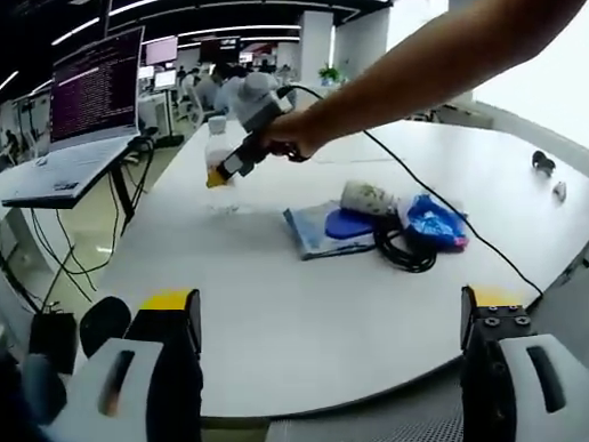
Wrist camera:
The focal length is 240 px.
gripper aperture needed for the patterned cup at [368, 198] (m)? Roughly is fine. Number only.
0.05
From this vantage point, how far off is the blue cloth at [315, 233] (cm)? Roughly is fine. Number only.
38
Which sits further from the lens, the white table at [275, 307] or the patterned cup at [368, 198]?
patterned cup
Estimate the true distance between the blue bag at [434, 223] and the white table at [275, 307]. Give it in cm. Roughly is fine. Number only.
28
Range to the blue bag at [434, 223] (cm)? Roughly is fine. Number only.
38
